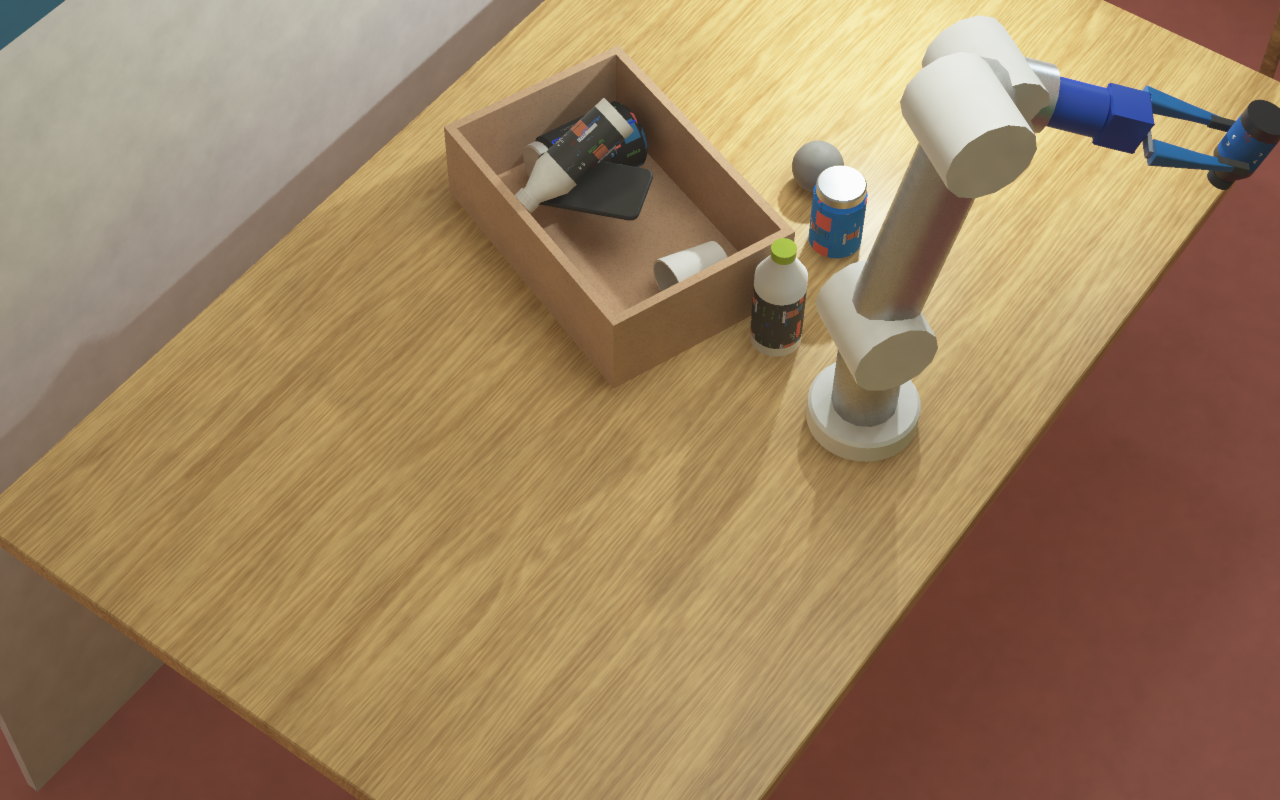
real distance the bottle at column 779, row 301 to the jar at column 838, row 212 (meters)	0.17
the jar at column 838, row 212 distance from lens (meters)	2.61
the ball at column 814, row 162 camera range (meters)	2.70
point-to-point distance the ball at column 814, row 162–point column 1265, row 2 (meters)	1.86
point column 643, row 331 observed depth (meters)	2.51
